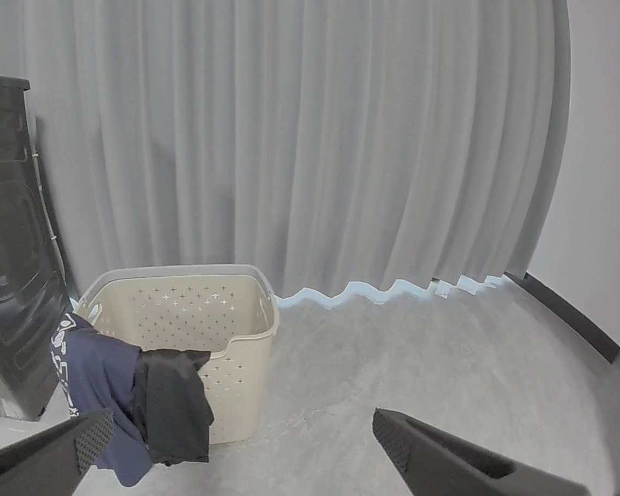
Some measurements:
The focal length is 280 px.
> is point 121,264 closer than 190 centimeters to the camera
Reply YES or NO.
YES.
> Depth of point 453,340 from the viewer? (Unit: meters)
1.037 meters.
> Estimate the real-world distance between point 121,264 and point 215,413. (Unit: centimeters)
70.1 centimeters.
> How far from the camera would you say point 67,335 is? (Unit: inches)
12.3 inches.
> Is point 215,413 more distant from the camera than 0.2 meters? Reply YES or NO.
YES.
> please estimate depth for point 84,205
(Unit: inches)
29.6 inches.
